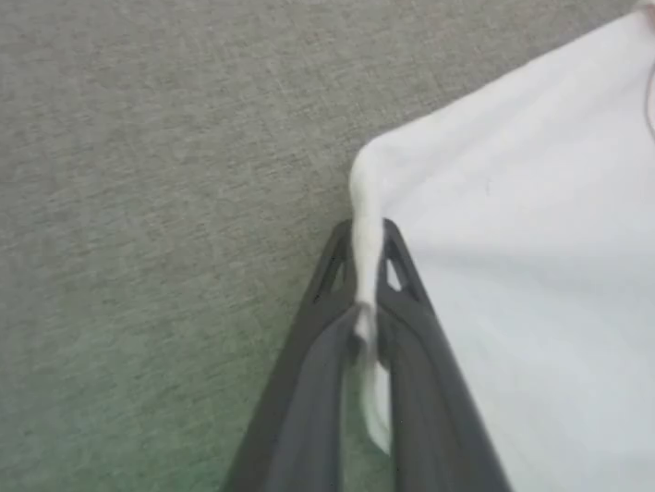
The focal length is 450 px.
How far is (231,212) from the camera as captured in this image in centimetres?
10.8

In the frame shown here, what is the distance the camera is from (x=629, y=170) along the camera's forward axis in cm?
11.9

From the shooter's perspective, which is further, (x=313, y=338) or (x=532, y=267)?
(x=532, y=267)

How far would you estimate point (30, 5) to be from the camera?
0.116m

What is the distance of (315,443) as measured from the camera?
2.49 inches

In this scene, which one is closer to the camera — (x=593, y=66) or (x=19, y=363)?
(x=19, y=363)

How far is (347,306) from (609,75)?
109 millimetres

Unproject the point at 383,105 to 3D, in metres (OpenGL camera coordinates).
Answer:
(0.015, 0.038, -0.118)

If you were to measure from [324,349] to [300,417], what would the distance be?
0.037 ft

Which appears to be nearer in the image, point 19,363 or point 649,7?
point 19,363

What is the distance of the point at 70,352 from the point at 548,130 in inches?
5.06

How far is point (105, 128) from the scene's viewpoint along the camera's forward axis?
0.110m

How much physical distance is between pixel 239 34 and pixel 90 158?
0.050 m

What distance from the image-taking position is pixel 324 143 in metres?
0.114

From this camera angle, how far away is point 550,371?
10.7 cm

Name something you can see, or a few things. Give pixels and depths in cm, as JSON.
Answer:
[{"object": "white sleeve", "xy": [574, 256], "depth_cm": 11.0}]

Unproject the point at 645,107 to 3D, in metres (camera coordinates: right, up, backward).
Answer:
(0.094, 0.041, -0.124)

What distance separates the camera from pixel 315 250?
10.8 cm
